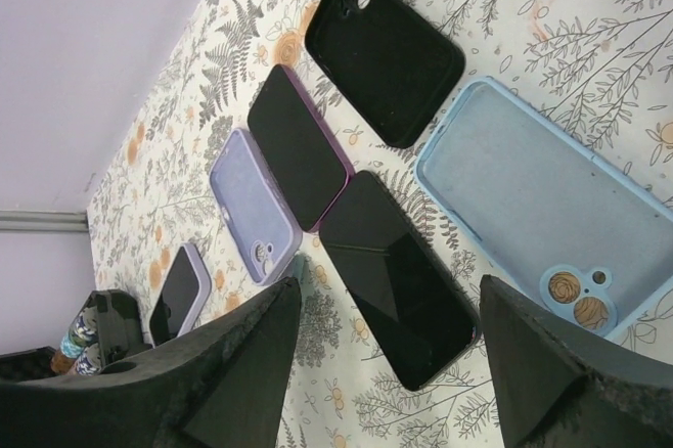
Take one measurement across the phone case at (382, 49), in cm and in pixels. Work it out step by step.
Physical size ≈ 7.9 cm
Edges: (345, 95), (414, 12)
Size in pixels = √((414 - 345)² + (95 - 12)²) = 108 px
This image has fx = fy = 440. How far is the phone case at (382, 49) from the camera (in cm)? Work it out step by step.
Distance from the camera = focal length · physical size / size in pixels = 440 · 7.9 / 108 = 32.2 cm
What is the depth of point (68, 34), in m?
0.52
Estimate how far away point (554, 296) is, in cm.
22.7
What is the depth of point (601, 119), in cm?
21.8
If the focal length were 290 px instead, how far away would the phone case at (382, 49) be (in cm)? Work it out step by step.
Distance from the camera = focal length · physical size / size in pixels = 290 · 7.9 / 108 = 21.2 cm
